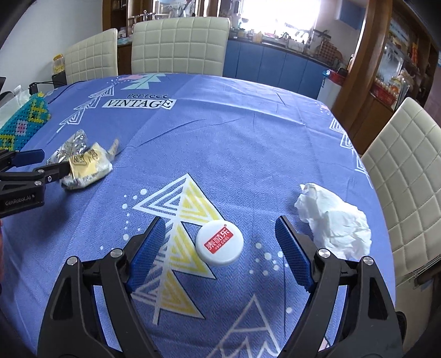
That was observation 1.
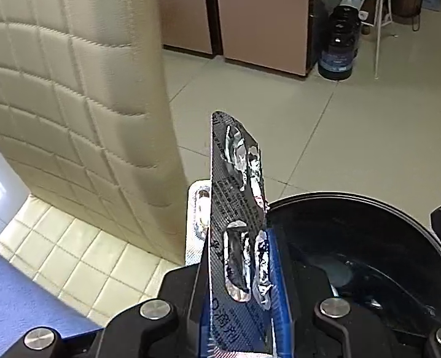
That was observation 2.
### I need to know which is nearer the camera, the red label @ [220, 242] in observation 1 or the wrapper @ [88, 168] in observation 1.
The red label.

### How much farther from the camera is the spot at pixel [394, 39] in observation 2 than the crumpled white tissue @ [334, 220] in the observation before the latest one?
1.559 m.

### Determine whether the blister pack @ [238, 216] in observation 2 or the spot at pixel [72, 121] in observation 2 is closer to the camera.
The blister pack @ [238, 216] in observation 2.

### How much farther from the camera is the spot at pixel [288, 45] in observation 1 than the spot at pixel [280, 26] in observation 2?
0.861 m.

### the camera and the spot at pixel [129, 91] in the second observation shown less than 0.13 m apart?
No.

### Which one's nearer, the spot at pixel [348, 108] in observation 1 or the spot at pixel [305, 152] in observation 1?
The spot at pixel [305, 152] in observation 1.

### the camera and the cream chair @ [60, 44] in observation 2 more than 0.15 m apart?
Yes.

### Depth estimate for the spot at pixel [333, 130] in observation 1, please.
Around 0.303 m.

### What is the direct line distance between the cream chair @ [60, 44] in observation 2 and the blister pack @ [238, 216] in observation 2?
Around 0.279 m.

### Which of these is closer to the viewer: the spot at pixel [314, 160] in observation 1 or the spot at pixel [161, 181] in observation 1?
The spot at pixel [161, 181] in observation 1.

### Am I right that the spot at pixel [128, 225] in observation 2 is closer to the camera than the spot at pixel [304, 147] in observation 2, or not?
Yes.

